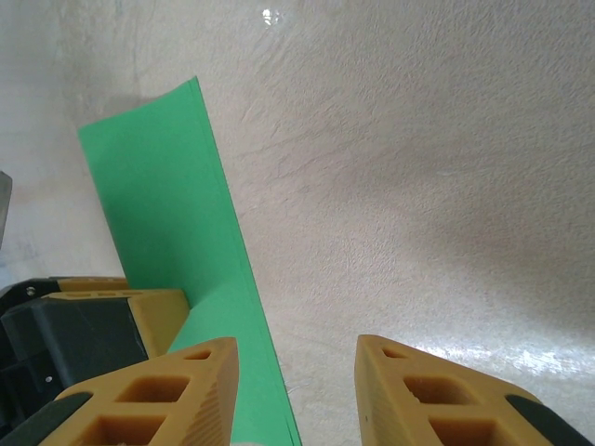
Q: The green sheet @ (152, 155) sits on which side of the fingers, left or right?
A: left
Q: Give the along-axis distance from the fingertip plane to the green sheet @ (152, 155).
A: 127 millimetres
